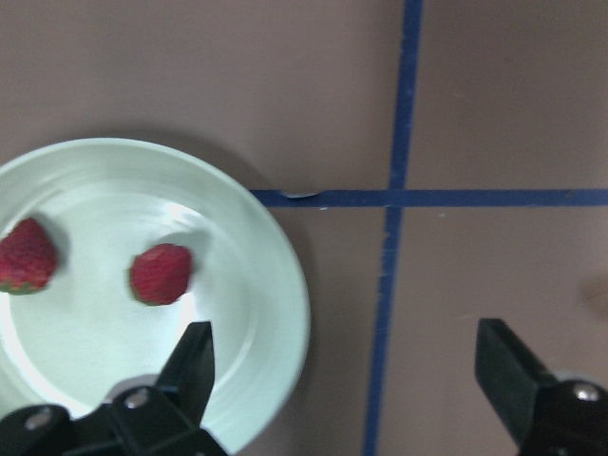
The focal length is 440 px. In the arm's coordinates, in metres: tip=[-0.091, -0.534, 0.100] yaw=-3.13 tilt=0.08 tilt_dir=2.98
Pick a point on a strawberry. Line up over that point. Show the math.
Strawberry: pixel (28, 254)
Where the gripper would land: (323, 257)
Offset right in the image ≈ -0.149 m
Offset up in the image ≈ 0.014 m
Image right, in the arm's axes = (cos(yaw), sin(yaw)) = (cos(-3.13), sin(-3.13)) = (-1.000, -0.012)
Image up, in the arm's axes = (-sin(yaw), cos(yaw)) = (0.012, -1.000)
Move = offset right × image right + offset up × image up = -0.149 × (-1.000, -0.012) + 0.014 × (0.012, -1.000) = (0.149, -0.012) m
Goal = tip + move = (-0.091, -0.534) + (0.149, -0.012) = (0.058, -0.546) m
Distance to move = √(0.149² + (-0.012)²) = 0.149 m
Lined up before moving (within 0.02 m)? 0.149 ≥ 0.02, so no
